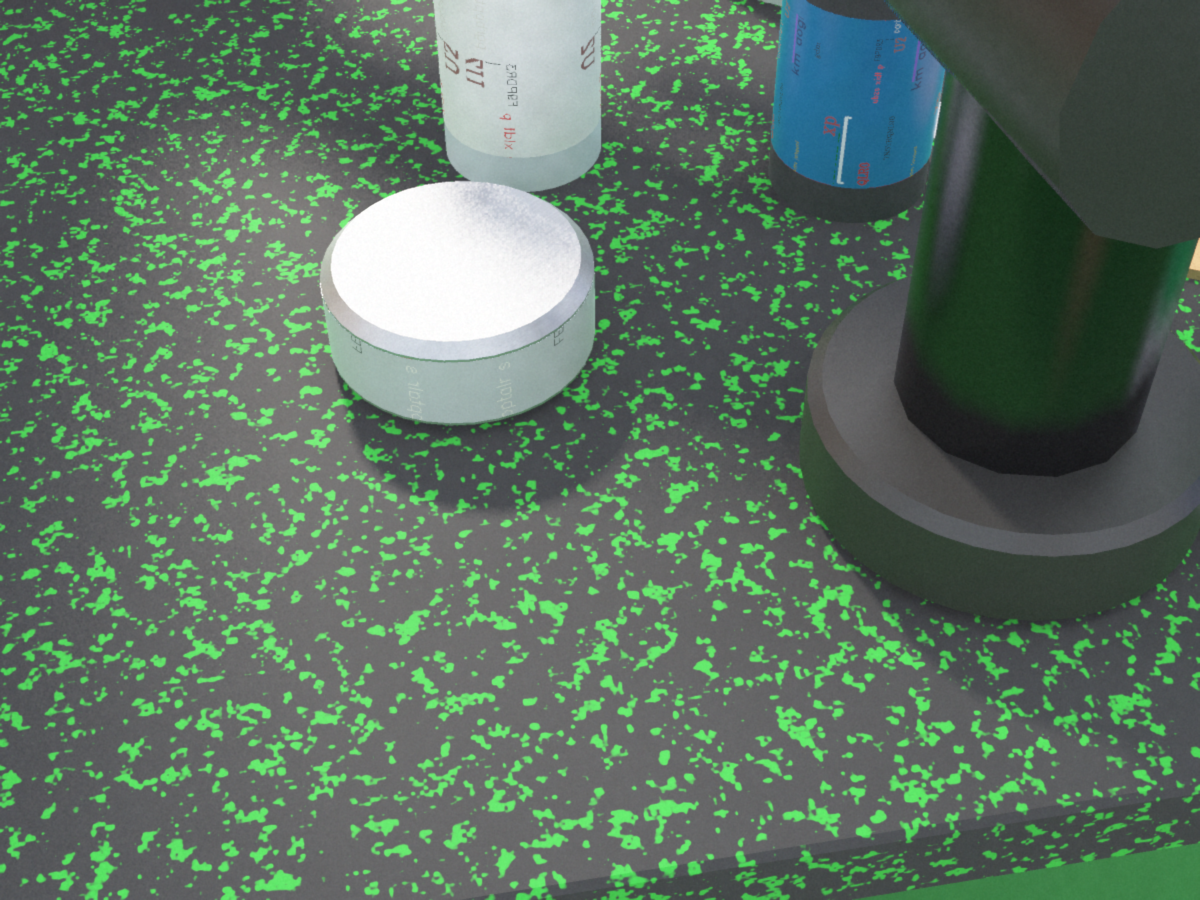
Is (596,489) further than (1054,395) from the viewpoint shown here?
Yes

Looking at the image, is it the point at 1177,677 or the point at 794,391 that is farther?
the point at 794,391

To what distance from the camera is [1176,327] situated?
54.5cm

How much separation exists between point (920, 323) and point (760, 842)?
0.466 feet

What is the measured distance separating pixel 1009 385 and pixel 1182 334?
142 millimetres

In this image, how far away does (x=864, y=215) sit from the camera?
0.58 metres

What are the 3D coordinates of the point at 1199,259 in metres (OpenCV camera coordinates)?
(0.202, -0.064, 0.562)

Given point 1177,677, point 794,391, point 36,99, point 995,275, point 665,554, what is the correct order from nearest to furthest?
1. point 995,275
2. point 1177,677
3. point 665,554
4. point 794,391
5. point 36,99

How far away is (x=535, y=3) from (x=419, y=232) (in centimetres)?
8.6

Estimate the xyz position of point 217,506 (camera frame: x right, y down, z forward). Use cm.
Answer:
(-11.2, 1.7, 49.1)

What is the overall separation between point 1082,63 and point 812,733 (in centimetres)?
18.8

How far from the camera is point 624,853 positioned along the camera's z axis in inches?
16.18

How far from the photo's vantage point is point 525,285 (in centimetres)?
50.6

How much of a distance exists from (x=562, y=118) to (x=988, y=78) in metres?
0.24

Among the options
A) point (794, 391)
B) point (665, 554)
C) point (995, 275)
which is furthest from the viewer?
point (794, 391)

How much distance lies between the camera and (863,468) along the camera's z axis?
454mm

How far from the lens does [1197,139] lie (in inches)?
13.96

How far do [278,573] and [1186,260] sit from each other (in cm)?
25.7

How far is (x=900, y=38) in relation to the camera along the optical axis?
0.53m

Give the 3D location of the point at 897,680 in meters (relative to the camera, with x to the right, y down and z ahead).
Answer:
(0.080, 0.062, 0.447)

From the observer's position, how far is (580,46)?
56.4 centimetres

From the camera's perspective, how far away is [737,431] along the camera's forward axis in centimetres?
51.2

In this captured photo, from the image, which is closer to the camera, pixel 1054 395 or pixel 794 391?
pixel 1054 395
